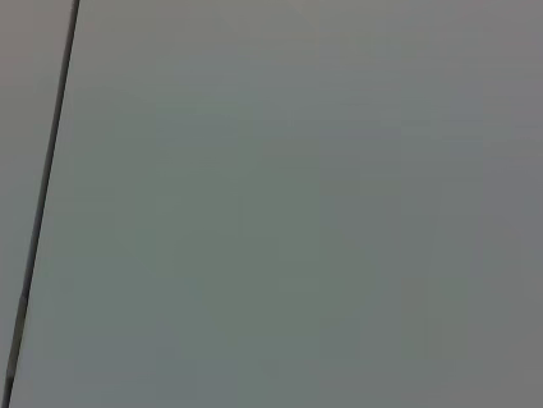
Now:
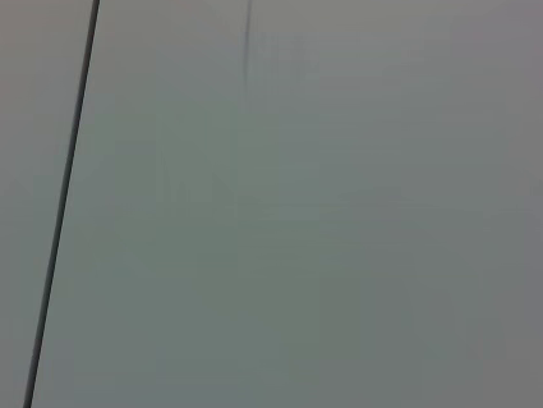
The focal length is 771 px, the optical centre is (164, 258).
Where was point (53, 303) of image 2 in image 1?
[51, 191]
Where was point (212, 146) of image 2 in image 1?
[217, 30]
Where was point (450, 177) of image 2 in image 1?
[462, 65]
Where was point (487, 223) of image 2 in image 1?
[497, 113]
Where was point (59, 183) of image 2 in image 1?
[58, 68]
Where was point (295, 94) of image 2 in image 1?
out of view
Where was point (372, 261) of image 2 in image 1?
[377, 152]
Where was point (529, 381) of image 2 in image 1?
[529, 274]
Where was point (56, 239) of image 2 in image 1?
[55, 127]
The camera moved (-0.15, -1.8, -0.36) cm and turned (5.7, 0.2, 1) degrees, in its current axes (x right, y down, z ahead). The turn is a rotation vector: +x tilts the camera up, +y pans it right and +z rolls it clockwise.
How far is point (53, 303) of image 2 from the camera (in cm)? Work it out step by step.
Same point in image 1: (51, 191)
Lens distortion: small
With the camera's turn undone = (51, 191) rotated by (-5.7, -0.2, -1) degrees = (48, 270)
Parallax in y = 270 - 303 = -33 px
Pixels from centre = 270 - 258 = 12 px
Depth = (focal length * move down - pixels from centre * move ahead) / parallax = (771 * (-1.8) - 12 * (-0.36)) / (-33) = (-1387.8 - (-4.32)) / (-33) = -1383.48 / (-33) = 41.9 cm
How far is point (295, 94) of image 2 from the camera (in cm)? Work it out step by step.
Same point in image 1: out of view, so can't triangulate
Depth by eye ~ 42.6 cm
